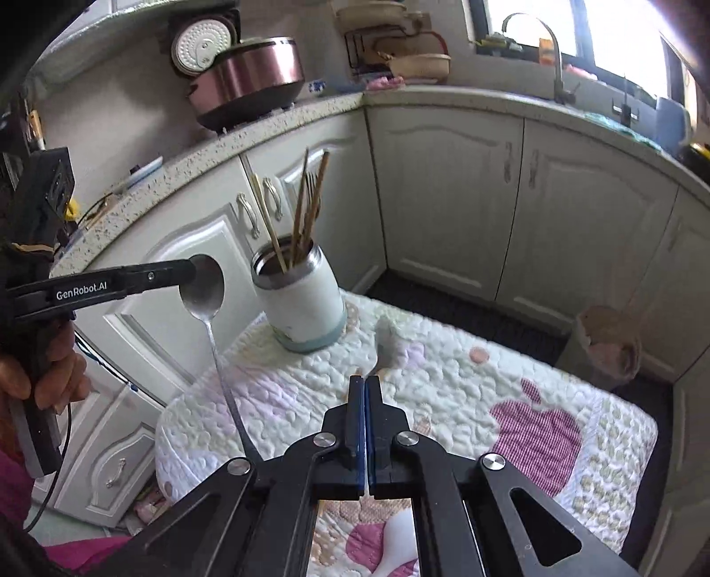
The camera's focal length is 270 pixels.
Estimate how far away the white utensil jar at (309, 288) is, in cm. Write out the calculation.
Actual span ≈ 9.4 cm
Edges: (263, 309), (335, 278)
Apparent span = √((335 - 263)² + (309 - 278)²) = 78 px
Distance from the camera = focal length × actual span / apparent span = 270 × 9.4 / 78 = 32.5 cm
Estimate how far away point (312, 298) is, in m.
0.31
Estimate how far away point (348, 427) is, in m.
0.08
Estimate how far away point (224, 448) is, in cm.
28.1
